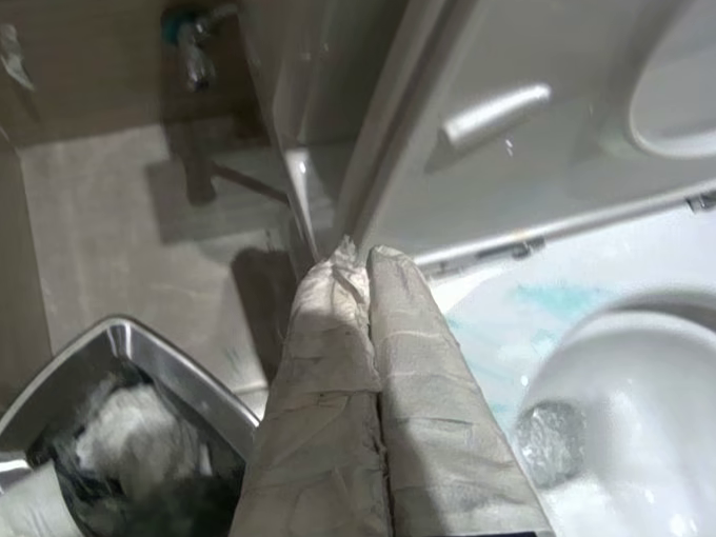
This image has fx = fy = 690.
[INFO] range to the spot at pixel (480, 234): 44.4 cm
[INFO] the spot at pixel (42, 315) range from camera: 79.9 cm
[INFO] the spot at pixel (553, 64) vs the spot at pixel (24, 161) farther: the spot at pixel (24, 161)
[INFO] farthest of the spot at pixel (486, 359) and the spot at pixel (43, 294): the spot at pixel (43, 294)
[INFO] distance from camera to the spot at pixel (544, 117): 33.0 cm
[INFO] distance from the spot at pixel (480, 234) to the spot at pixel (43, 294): 60.0 cm
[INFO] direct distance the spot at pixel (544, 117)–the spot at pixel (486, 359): 18.5 cm
